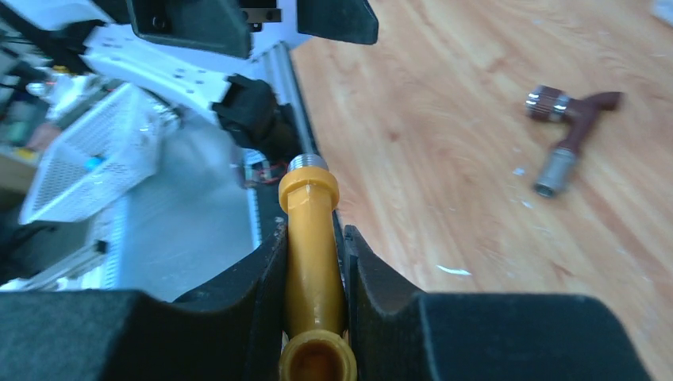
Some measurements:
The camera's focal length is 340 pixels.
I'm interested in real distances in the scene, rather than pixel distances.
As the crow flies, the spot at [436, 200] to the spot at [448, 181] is 3 centimetres.
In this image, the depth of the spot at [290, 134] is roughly 55 centimetres.
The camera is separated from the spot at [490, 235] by 37 centimetres.
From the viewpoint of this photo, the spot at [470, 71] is 48 centimetres away.
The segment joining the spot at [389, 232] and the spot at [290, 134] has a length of 23 centimetres.
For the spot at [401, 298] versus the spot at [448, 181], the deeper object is the spot at [448, 181].
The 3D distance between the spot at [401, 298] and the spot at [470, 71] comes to 49 centimetres.
